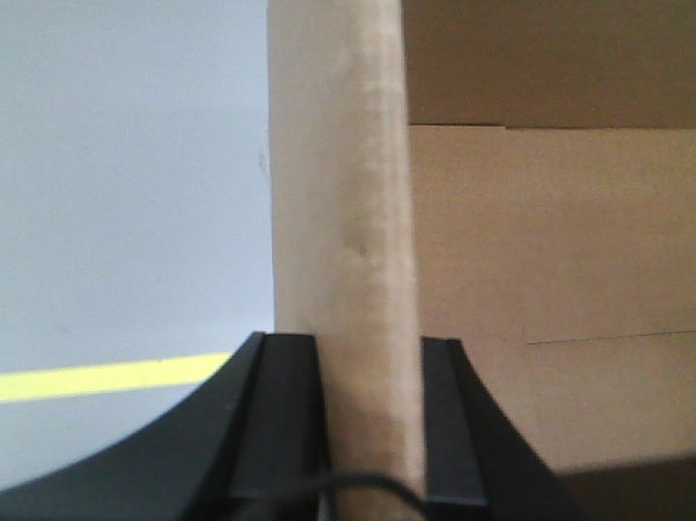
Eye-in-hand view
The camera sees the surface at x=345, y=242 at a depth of 92 mm.
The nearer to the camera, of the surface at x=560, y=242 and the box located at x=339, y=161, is the box located at x=339, y=161.
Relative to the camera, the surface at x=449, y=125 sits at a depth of 366 mm.
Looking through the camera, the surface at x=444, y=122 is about 361 mm away.
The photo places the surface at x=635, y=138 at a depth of 401 mm.
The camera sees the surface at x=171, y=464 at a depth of 67 mm.
